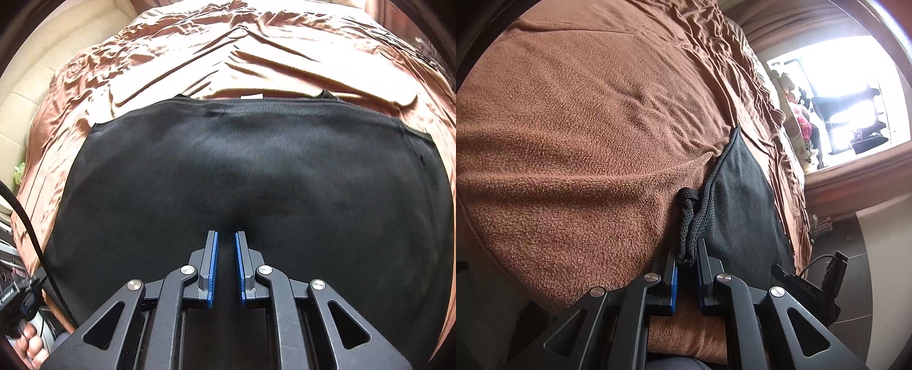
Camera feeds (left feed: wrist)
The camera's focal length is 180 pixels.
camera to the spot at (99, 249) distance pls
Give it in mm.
I'd estimate 138 millimeters.
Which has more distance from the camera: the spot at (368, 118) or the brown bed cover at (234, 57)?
My answer is the brown bed cover at (234, 57).
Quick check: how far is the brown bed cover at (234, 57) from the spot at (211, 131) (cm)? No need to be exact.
Around 19 centimeters, point to point.
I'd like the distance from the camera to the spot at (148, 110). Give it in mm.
It's about 195 millimeters away.
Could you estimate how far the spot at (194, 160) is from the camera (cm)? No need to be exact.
I'd say 15 centimeters.
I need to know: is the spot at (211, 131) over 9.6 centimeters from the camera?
Yes.
